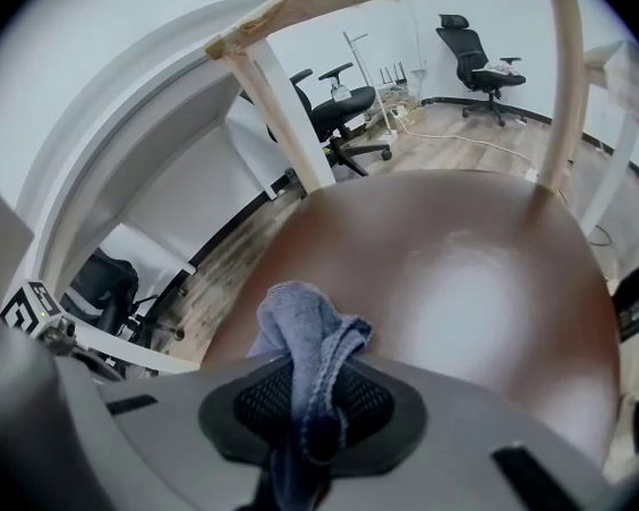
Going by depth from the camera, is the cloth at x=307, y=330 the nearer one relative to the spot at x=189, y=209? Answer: Yes.
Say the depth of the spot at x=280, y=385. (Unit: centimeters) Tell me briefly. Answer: The spot at x=280, y=385 appears at a camera distance of 7.5 cm.
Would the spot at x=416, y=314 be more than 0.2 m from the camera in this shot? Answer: No.
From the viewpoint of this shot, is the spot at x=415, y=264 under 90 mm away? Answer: No.
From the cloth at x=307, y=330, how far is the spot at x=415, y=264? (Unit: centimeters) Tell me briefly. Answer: The Euclidean distance from the cloth at x=307, y=330 to the spot at x=415, y=264 measures 9.6 cm.
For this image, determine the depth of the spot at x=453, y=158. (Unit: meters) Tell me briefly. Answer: Seen from the camera, the spot at x=453, y=158 lies at a depth of 0.820 m.
